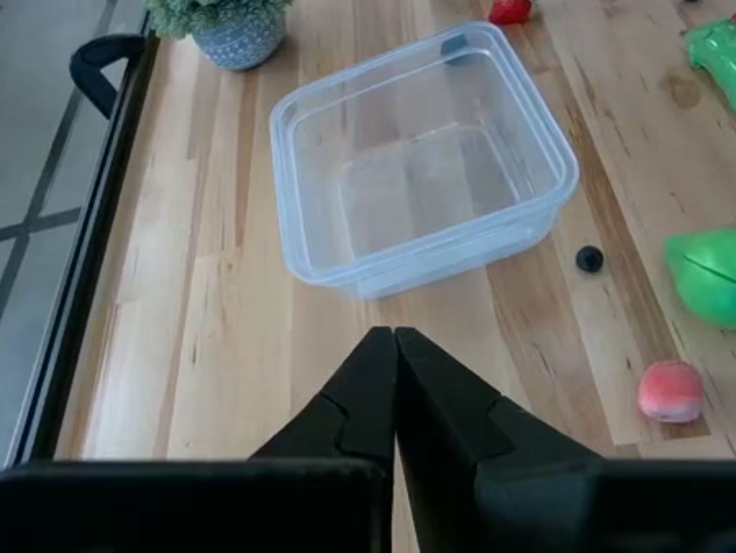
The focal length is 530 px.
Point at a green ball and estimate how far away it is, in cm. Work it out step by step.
Position in the image: (733, 268)
Edge pixels: (731, 228), (731, 329)
Size in pixels = 329 - 228 = 101 px
Physical size ≈ 4.8 cm
Distance from the camera = focal length · physical size / size in pixels = 530 · 4.8 / 101 = 25.2 cm
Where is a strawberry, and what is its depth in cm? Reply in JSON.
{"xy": [510, 9], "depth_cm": 42.8}
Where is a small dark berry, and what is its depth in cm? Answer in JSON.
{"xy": [590, 256], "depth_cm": 30.7}
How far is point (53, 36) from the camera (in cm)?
308.6
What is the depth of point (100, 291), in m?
0.44
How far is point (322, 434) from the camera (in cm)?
6.3
